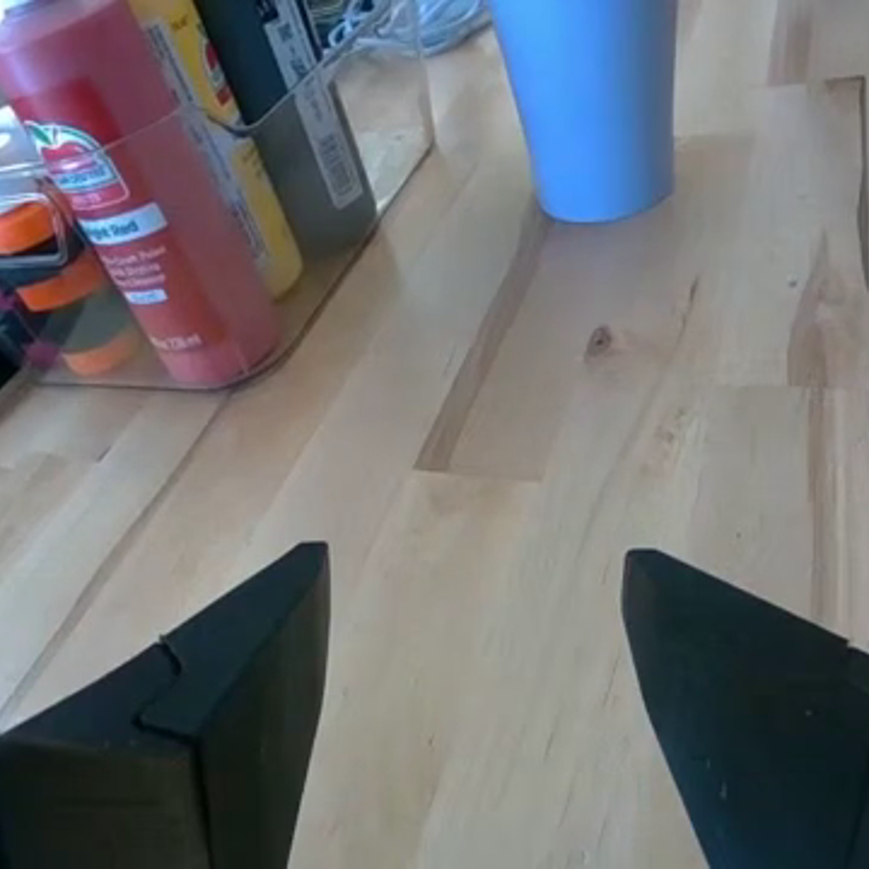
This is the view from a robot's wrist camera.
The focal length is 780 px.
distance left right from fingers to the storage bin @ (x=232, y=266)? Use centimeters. Just about 7.6 cm left.
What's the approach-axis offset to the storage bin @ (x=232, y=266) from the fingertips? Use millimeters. I'd say 201 mm.
